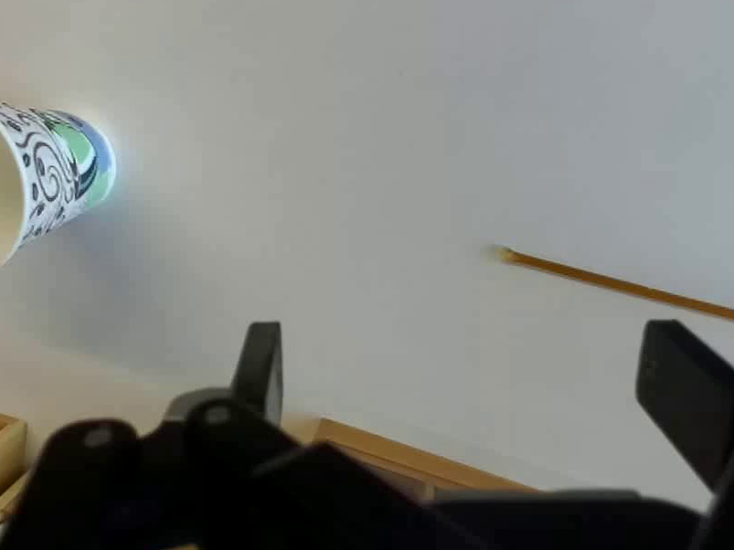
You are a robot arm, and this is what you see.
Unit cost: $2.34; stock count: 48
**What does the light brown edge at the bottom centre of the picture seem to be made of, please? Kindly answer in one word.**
Wood

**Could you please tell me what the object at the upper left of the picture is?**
It is a cup with a swirly pattern, lying on its side.

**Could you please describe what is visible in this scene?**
A patterned cup lies on its side at the left of a plain white surface, and a thin brown stick lies on the right. Black gripper parts reach in from the bottom and right edges. Some wooden, box-like edges can be seen along the bottom.

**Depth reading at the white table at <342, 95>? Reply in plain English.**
Around 37.4 centimetres.

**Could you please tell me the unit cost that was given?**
The unit cost given is $2.34.

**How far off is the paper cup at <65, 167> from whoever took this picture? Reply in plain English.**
Around 33.3 centimetres.

